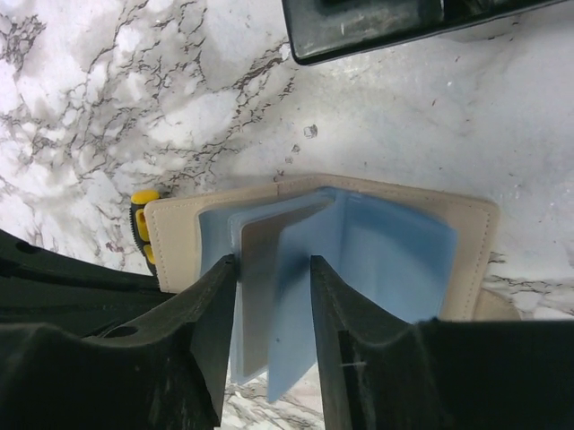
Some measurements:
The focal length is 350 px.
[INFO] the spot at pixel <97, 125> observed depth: 248 mm.
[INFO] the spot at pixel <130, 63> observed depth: 209 mm.
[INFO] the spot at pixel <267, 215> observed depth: 143 mm.
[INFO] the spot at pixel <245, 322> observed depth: 157 mm.
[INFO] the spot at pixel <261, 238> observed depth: 143 mm.
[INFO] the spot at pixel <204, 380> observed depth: 87 mm.
